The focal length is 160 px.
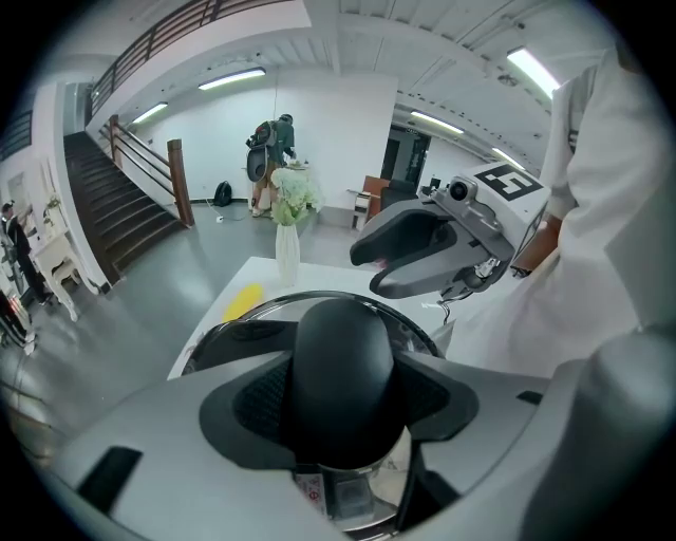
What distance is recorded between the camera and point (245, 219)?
2258 mm

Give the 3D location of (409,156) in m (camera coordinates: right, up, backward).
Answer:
(2.212, 3.761, -4.249)

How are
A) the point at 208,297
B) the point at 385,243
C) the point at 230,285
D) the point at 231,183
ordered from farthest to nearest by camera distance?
the point at 231,183, the point at 208,297, the point at 230,285, the point at 385,243

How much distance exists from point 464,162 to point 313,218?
17.150 ft

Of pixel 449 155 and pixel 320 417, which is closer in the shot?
pixel 320 417

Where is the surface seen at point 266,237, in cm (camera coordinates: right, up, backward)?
(-96.1, 46.9, -193.9)

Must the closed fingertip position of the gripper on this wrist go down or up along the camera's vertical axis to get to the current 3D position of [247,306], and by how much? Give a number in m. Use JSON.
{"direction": "down", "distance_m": 0.043}

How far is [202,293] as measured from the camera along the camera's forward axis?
111.1 cm

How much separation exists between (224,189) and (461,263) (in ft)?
12.592

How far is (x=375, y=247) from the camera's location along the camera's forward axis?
0.456 feet

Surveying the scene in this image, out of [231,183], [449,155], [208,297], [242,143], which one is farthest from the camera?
[449,155]

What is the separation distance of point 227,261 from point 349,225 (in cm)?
204.5

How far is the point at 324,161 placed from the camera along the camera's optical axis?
7.971 feet

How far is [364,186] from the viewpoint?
2.584 m

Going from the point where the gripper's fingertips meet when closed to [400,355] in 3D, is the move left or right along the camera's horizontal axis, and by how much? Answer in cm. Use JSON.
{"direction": "right", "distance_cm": 3.2}

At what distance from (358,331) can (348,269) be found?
1.808 feet

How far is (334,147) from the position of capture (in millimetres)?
2294

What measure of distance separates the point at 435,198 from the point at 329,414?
0.220 metres

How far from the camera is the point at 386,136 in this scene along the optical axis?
84.84 inches

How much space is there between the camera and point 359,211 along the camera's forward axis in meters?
2.552

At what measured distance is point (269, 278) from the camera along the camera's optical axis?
21.62 inches

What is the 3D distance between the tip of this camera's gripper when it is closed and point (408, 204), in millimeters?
149

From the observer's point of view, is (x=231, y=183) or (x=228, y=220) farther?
(x=231, y=183)

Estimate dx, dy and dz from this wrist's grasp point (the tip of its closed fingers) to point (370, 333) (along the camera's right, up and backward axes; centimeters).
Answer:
(1.2, 1.3, 0.8)

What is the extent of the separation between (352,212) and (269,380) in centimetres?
308.2

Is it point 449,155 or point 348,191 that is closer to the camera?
point 348,191

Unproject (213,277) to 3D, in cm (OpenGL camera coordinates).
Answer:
(-119.4, -3.9, -127.4)
